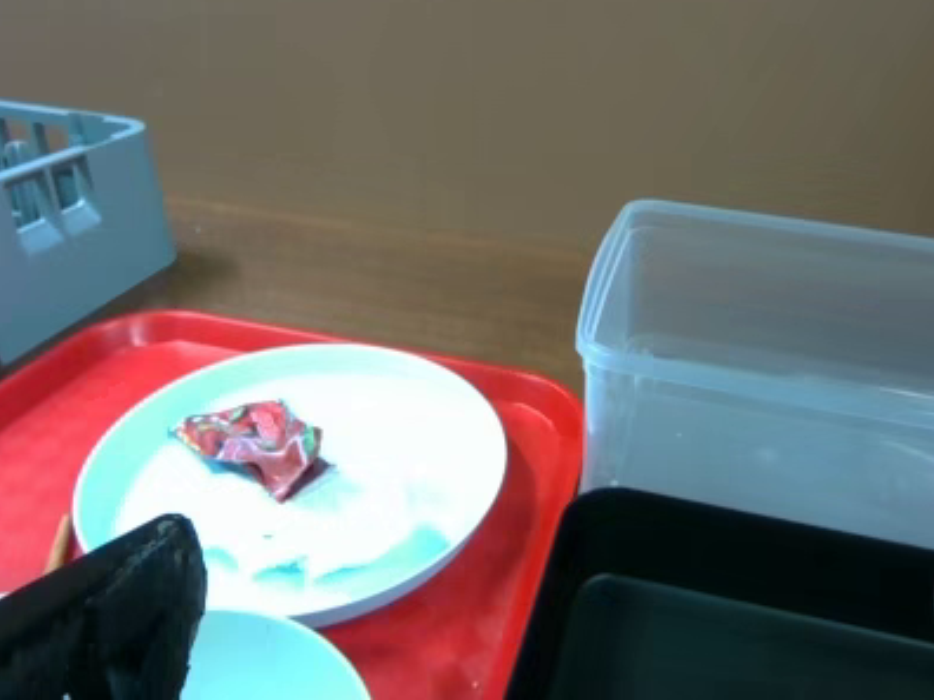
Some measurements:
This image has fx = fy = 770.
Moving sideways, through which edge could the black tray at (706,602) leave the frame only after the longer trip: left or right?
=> left
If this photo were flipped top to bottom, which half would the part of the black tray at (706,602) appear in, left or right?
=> right
